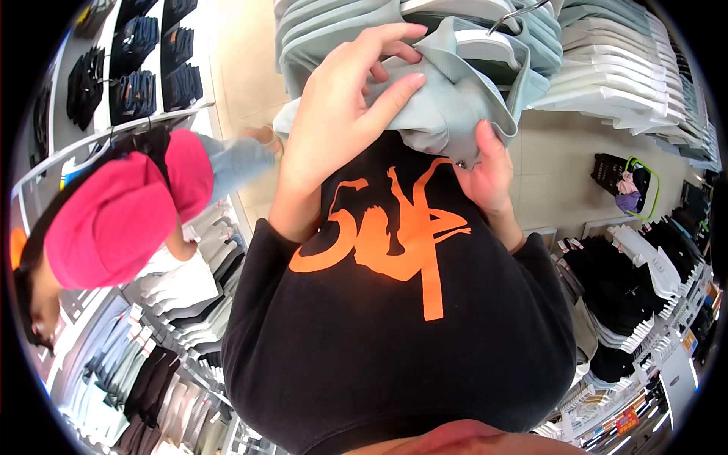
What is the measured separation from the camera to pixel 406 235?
0.806 feet

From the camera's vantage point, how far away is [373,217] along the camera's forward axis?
0.250m

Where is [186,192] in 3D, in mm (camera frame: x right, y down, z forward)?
(-501, -106, 486)

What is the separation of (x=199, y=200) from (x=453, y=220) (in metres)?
0.663

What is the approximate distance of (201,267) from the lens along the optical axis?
94.7 centimetres

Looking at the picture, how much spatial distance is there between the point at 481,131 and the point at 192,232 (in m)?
1.245

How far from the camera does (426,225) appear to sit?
241 mm

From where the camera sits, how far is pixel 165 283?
844mm

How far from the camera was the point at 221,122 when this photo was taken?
48.96 inches

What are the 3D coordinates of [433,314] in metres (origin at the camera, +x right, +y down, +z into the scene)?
(0.051, 0.069, 0.181)

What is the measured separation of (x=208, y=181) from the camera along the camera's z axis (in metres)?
0.562

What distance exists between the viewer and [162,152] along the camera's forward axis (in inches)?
16.86

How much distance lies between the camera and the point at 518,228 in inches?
10.93

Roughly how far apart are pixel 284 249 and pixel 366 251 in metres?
0.109

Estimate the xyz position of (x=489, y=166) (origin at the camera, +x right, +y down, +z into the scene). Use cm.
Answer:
(8.9, -4.9, 15.6)
